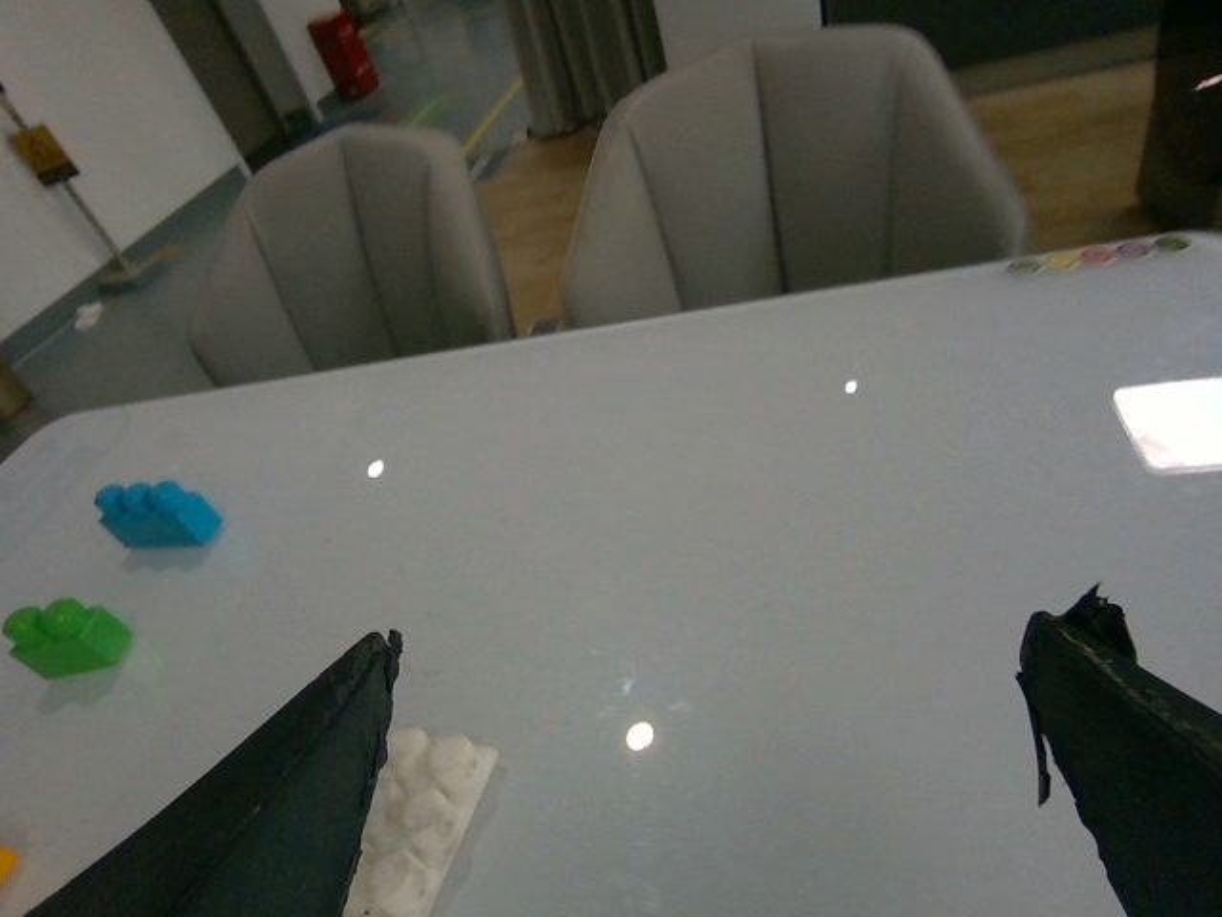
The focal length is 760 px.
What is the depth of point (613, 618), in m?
0.500
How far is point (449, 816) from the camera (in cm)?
39.9
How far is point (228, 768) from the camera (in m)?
0.074
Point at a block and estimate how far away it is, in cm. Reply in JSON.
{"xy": [142, 514], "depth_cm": 66.5}
